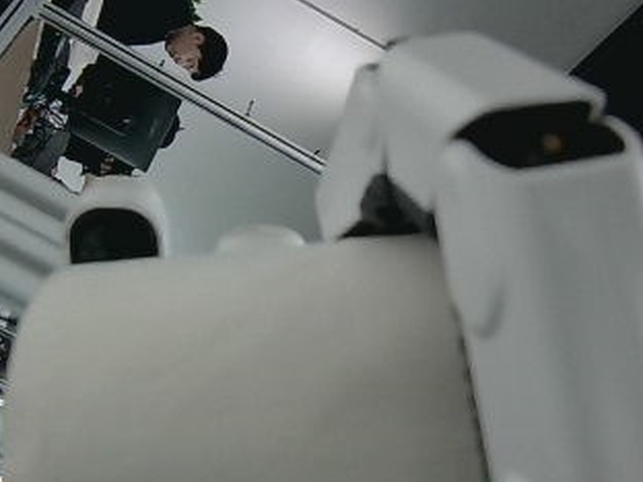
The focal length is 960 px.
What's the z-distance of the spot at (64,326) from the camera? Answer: around 11.0 centimeters
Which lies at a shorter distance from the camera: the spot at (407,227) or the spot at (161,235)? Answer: the spot at (407,227)
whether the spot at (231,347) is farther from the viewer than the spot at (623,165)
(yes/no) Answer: yes
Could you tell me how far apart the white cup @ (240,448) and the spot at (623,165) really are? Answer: around 4.7 centimeters
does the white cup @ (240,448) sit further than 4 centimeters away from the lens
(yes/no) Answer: yes
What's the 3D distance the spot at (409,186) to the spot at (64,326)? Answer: around 4.4 centimeters
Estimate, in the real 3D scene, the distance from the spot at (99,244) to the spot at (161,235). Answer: around 1.0 centimeters
